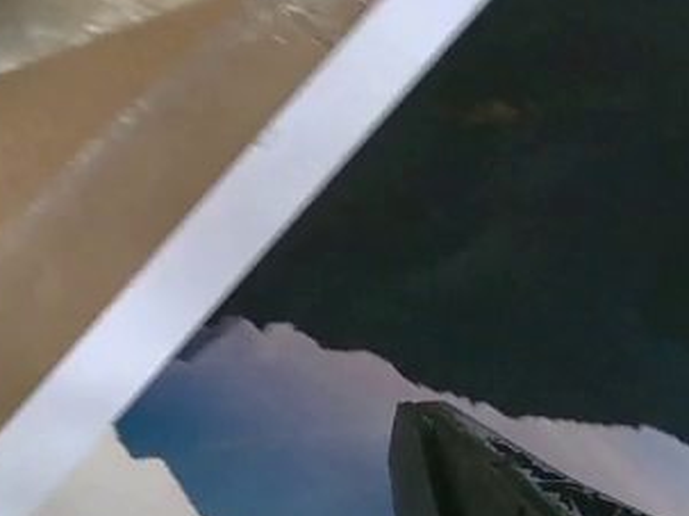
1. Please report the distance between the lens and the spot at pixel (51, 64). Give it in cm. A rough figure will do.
approx. 19 centimetres
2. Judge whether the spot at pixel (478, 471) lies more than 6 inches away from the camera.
no
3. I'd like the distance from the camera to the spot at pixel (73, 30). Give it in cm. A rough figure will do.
approx. 19 centimetres
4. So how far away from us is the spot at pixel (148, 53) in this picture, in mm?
approx. 194 millimetres
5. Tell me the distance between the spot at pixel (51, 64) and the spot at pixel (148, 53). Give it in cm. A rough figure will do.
approx. 2 centimetres
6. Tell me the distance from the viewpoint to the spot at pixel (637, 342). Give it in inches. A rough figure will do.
approx. 9 inches
